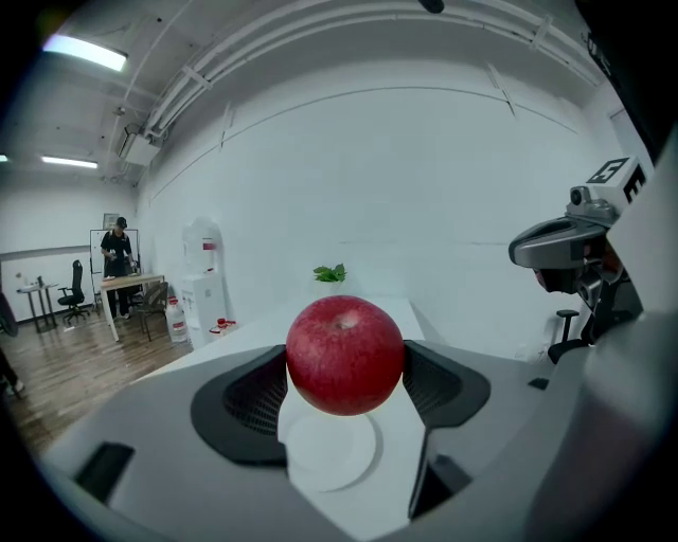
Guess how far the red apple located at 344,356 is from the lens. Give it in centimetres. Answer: Measured from the camera, the red apple located at 344,356 is 6.3 centimetres away.
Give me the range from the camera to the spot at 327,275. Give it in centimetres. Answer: Relative to the camera, the spot at 327,275 sits at a depth of 84.8 centimetres.
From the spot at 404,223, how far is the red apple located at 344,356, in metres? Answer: Straight-line distance, the spot at 404,223 to the red apple located at 344,356: 0.879 metres.
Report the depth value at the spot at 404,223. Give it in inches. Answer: The spot at 404,223 has a depth from the camera of 32.3 inches.
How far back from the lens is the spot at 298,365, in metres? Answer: The spot at 298,365 has a depth from the camera of 0.068 metres.
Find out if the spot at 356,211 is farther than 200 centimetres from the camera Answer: No.
